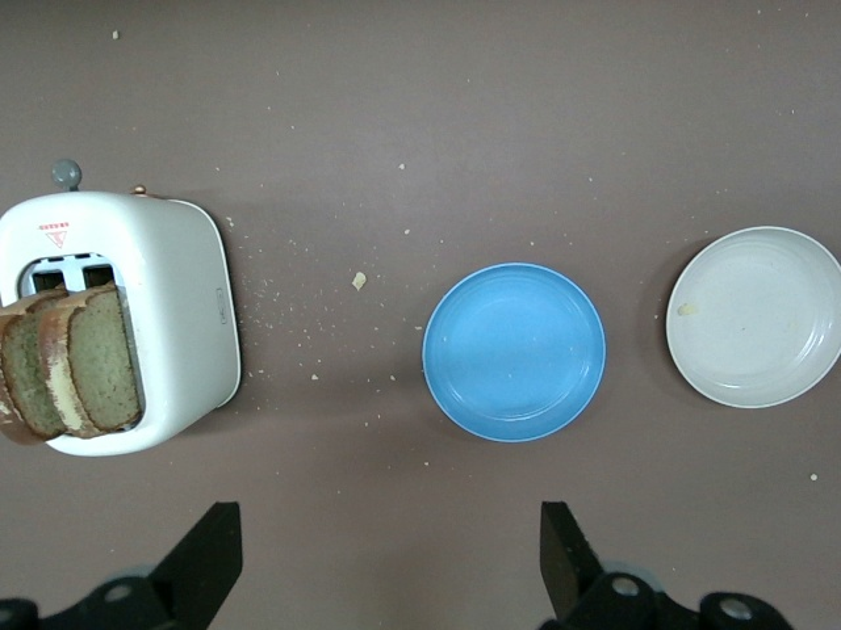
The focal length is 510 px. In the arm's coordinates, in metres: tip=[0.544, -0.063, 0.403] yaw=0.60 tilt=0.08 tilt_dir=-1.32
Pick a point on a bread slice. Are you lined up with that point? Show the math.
Bread slice: pixel (86, 360)
Going straight down, the gripper lands at: (426, 315)
Offset right in the picture ≈ -0.240 m
Offset up in the picture ≈ 0.005 m, ignoring height (the point only appears below the landing spot because of the viewpoint)
Picture right, in the arm's axes = (cos(yaw), sin(yaw)) = (cos(0.60), sin(0.60)) = (0.825, 0.565)
Picture up, in the arm's axes = (-sin(yaw), cos(yaw)) = (-0.565, 0.825)
Move = offset right · picture right + offset up · picture up = -0.240 · (0.825, 0.565) + 0.005 · (-0.565, 0.825) = (-0.201, -0.131) m
Target = tip + move = (0.544, -0.063) + (-0.201, -0.131) = (0.343, -0.194) m
Distance to move = √((-0.201)² + (-0.131)²) = 0.240 m
Lined up (within 0.02 m)? 0.240 ≥ 0.02, so no
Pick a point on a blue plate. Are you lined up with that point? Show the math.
Blue plate: pixel (515, 334)
Going straight down, the gripper lands at: (426, 315)
Offset right in the picture ≈ 0.101 m
Offset up in the picture ≈ -0.023 m
Picture right, in the arm's axes = (cos(yaw), sin(yaw)) = (cos(0.60), sin(0.60)) = (0.825, 0.565)
Picture up, in the arm's axes = (-sin(yaw), cos(yaw)) = (-0.565, 0.825)
Move = offset right · picture right + offset up · picture up = 0.101 · (0.825, 0.565) + (-0.023) · (-0.565, 0.825) = (0.096, 0.038) m
Target = tip + move = (0.544, -0.063) + (0.096, 0.038) = (0.640, -0.025) m
Distance to move = √(0.096² + 0.038²) = 0.103 m
Lined up (within 0.02 m)? 0.103 ≥ 0.02, so no
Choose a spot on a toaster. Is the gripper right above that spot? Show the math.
Toaster: pixel (155, 246)
Going straight down, the gripper lands at: (426, 315)
Offset right in the picture ≈ -0.220 m
Offset up in the picture ≈ 0.085 m
Picture right, in the arm's axes = (cos(yaw), sin(yaw)) = (cos(0.60), sin(0.60)) = (0.825, 0.565)
Picture up, in the arm's axes = (-sin(yaw), cos(yaw)) = (-0.565, 0.825)
Move = offset right · picture right + offset up · picture up = -0.220 · (0.825, 0.565) + 0.085 · (-0.565, 0.825) = (-0.230, -0.054) m
Target = tip + move = (0.544, -0.063) + (-0.230, -0.054) = (0.314, -0.117) m
Distance to move = √((-0.230)² + (-0.054)²) = 0.236 m
Lined up (within 0.02 m)? 0.236 ≥ 0.02, so no
